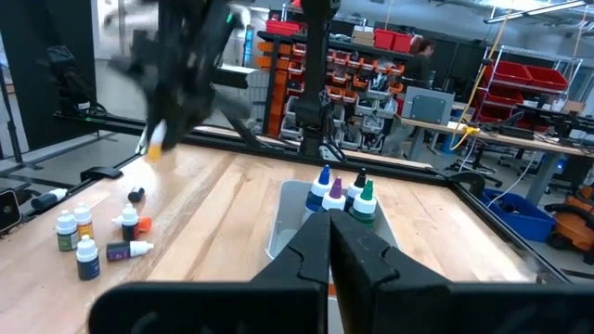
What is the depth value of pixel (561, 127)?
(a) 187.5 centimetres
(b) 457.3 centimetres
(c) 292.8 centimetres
c
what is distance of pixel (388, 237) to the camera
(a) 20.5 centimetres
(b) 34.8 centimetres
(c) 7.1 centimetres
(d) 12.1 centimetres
b
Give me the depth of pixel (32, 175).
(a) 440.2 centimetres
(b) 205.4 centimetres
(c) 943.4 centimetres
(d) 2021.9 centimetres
b
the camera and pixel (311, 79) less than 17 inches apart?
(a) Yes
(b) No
b
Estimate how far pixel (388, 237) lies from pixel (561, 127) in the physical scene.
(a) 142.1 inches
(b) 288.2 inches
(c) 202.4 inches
a
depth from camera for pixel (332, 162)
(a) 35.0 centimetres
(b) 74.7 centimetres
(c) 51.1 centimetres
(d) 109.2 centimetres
b
